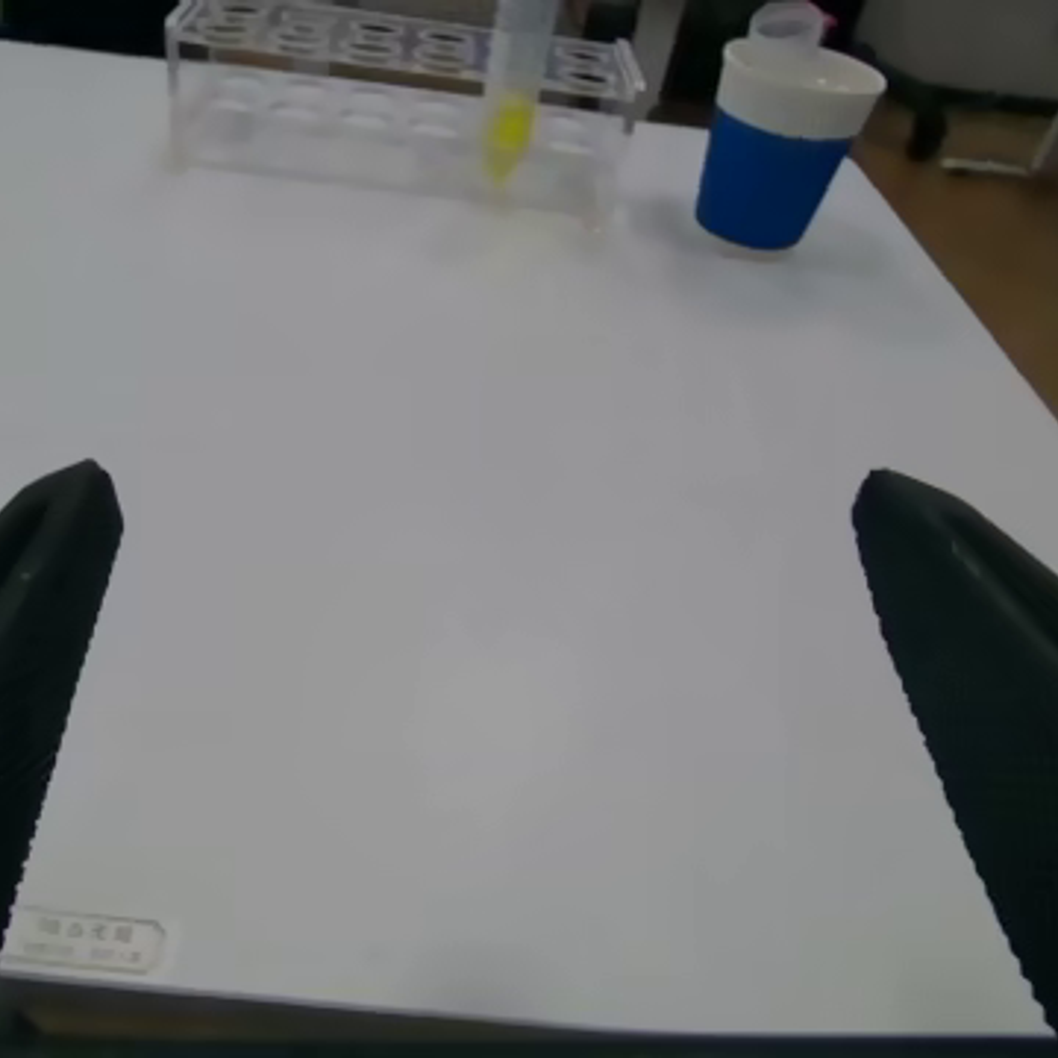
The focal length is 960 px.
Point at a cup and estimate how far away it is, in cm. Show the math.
Position in the image: (797, 92)
Edge pixels: (714, 119), (835, 167)
Size in the image = sqrt((835 - 714)**2 + (167 - 119)**2) = 130 px
True size ~ 6.3 cm
Depth = focal length * true size / size in the image = 960 * 6.3 / 130 = 46.5 cm
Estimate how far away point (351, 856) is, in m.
0.233
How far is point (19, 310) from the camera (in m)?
0.396
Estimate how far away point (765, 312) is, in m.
0.460
